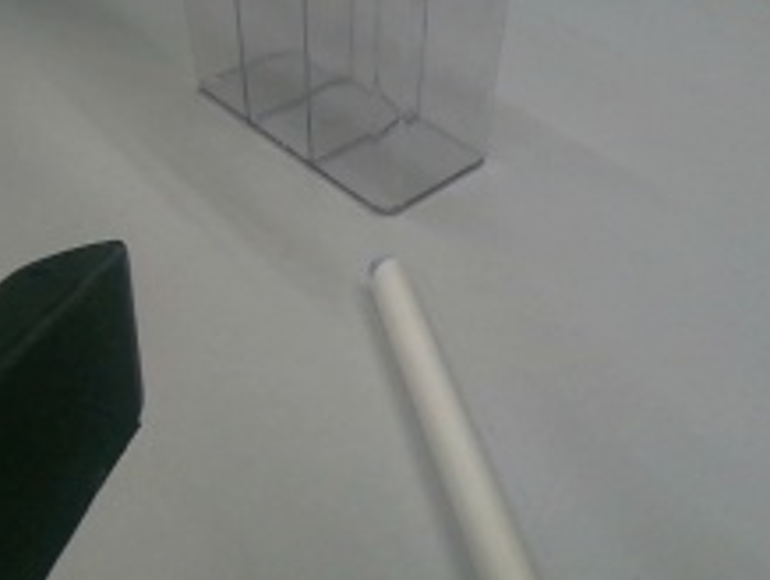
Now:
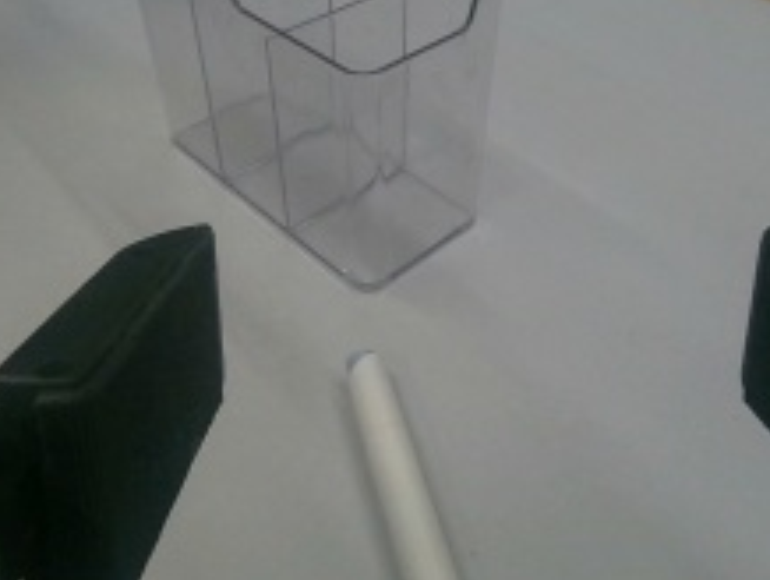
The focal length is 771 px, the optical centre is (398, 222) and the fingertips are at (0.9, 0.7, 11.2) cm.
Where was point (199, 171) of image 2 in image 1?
[226, 115]
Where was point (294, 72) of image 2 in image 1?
[328, 1]
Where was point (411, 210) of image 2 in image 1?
[426, 149]
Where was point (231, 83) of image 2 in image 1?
[263, 30]
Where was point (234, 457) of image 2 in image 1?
[265, 345]
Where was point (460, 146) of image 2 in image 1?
[472, 98]
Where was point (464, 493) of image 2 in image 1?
[482, 381]
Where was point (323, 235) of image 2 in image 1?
[343, 167]
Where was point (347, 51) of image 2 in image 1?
out of view
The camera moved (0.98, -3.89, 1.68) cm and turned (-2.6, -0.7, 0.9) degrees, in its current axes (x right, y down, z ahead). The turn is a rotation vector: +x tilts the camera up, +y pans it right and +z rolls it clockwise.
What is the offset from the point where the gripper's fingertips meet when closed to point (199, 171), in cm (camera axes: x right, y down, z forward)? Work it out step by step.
Match in image 1: (226, 115)
Lens distortion: small
With the camera's turn undone = (226, 115) rotated by (2.6, 0.7, -0.9) degrees = (233, 82)
Parallax in y = 82 - 171 = -89 px
Pixels from centre = 82 - 222 = -140 px
Depth = (focal length · move down - pixels from centre · move ahead) / parallax = (771 · (-3.89) - (-140) · 1.68) / (-89) = (-2999.19 - (-235.2)) / (-89) = -2763.99 / (-89) = 31.1 cm
Right of the camera = (x - centre x) · depth / focal length = (199 - 398) · 31.1 / 771 = -8.0 cm
Down from the camera = (y - centre y) · depth / focal length = (171 - 222) · 31.1 / 771 = -2.1 cm
From the fingertips = (right, down, depth) - fingertips = (-8.0, -2.1, 31.1) - (0.9, 0.7, 11.2) = (-8.9, -2.8, 19.9) cm
Between the fingers? no
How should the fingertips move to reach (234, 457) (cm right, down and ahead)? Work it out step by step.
Match in image 1: (265, 345)
Lens distortion: small
With the camera's turn undone = (265, 345) rotated by (2.6, 0.7, -0.9) degrees = (277, 311)
Parallax in y = 311 - 457 = -146 px
Pixels from centre = 311 - 222 = 89 px
Depth = (focal length · move down - pixels from centre · move ahead) / parallax = (771 · (-3.89) - 89 · 1.68) / (-146) = (-2999.19 - 149.52) / (-146) = -3148.71 / (-146) = 21.6 cm
Right of the camera = (x - centre x) · depth / focal length = (234 - 398) · 21.6 / 771 = -4.6 cm
Down from the camera = (y - centre y) · depth / focal length = (457 - 222) · 21.6 / 771 = 6.6 cm
From the fingertips = (right, down, depth) - fingertips = (-4.6, 6.6, 21.6) - (0.9, 0.7, 11.2) = (-5.5, 5.9, 10.4) cm
Between the fingers? no
